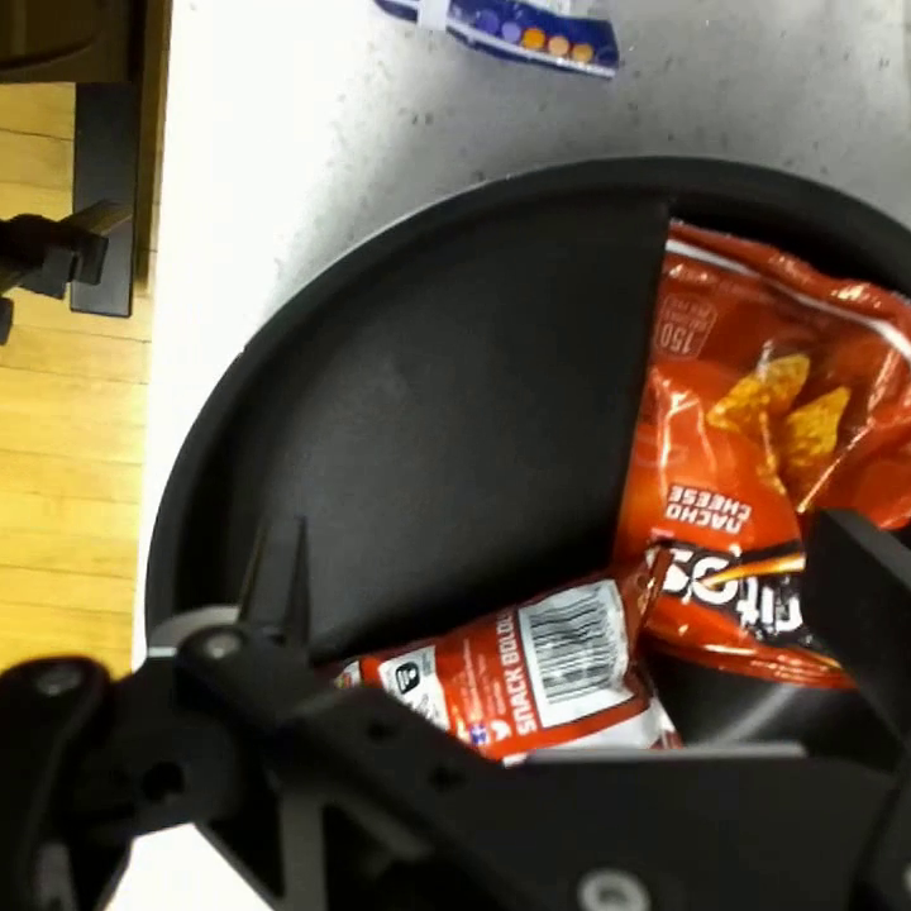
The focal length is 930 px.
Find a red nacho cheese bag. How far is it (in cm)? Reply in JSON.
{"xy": [815, 409], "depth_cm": 28.2}
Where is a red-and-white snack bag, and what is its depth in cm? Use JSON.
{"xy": [529, 681], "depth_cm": 30.4}
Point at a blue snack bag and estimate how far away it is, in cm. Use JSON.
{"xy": [518, 36], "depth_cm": 27.2}
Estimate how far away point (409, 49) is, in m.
0.278
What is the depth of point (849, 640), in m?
0.145
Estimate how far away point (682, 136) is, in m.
0.291
